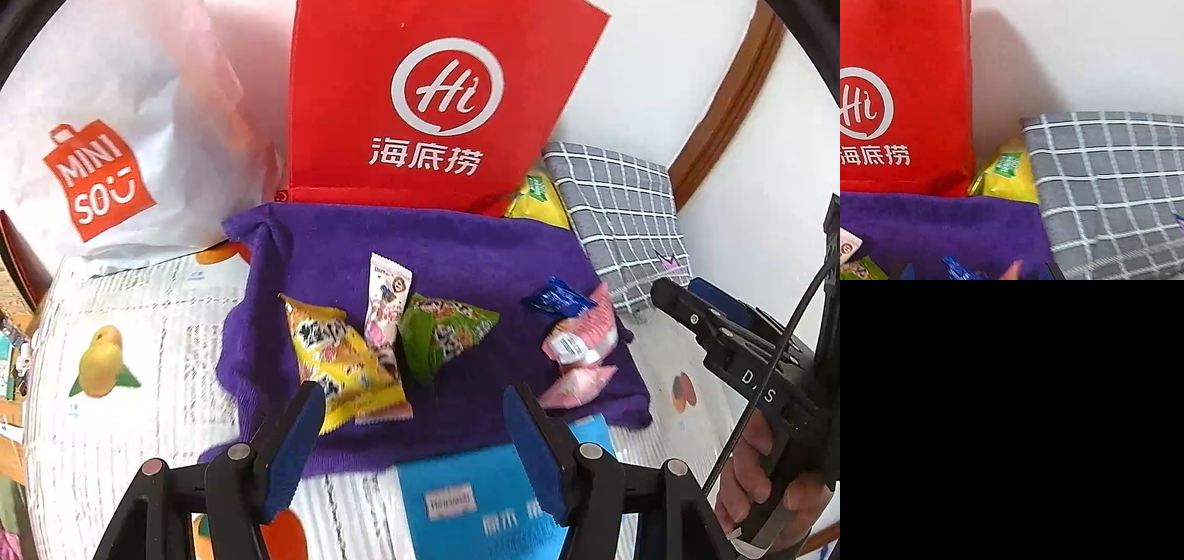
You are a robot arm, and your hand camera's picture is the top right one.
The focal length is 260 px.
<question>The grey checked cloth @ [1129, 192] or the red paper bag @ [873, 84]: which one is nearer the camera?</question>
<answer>the red paper bag</answer>
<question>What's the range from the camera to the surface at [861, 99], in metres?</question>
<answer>0.217 m</answer>
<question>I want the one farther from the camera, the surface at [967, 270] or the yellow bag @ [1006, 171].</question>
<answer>the yellow bag @ [1006, 171]</answer>
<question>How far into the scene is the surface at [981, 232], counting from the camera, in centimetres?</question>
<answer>27.3 cm</answer>
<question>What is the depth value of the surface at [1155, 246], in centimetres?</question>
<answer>24.8 cm</answer>
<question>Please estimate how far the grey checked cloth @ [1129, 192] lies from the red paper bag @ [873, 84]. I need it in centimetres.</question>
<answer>31.8 cm</answer>
